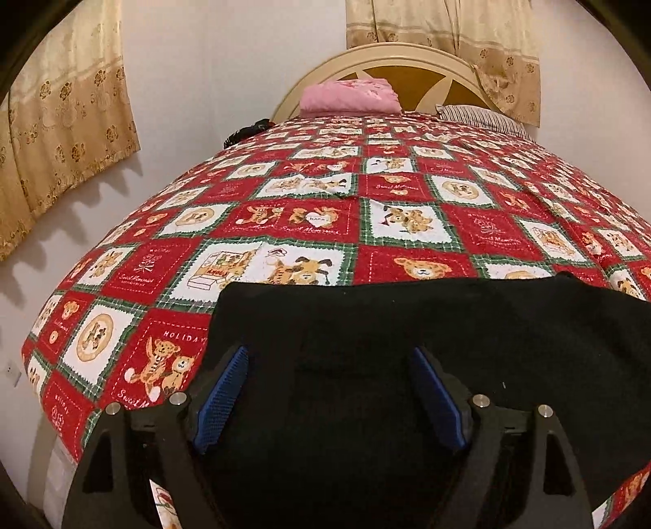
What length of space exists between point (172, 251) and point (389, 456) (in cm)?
28.3

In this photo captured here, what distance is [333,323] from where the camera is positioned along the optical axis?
145 mm

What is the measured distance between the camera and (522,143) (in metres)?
0.732

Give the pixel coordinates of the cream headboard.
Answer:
(407, 57)

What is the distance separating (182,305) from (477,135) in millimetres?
1018

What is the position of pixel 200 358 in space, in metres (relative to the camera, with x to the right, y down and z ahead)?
(-0.086, 0.052, 0.149)

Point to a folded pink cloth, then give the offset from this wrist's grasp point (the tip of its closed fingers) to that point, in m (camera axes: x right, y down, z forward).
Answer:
[350, 96], offset (0.111, -0.932, 0.837)

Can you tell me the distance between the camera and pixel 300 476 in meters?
0.081

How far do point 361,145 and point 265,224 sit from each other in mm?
373

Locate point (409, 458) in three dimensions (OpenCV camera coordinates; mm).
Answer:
(35, 75, 83)

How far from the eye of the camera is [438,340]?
133 mm

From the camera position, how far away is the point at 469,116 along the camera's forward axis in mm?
974

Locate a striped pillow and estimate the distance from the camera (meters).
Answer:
(484,118), 0.948 meters

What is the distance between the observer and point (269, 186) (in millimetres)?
364

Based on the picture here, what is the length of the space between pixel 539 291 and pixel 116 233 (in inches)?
22.96

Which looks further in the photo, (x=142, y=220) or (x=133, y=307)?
(x=142, y=220)

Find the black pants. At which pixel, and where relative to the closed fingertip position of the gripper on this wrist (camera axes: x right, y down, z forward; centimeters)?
[448, 326], offset (7.4, -0.8, 0.8)

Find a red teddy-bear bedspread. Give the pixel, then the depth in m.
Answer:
(285, 220), 0.272 m

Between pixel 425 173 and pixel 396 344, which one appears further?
pixel 425 173

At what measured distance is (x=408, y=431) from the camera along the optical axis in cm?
9.3

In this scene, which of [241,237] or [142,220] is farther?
[142,220]

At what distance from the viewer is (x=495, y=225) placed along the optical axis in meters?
0.240
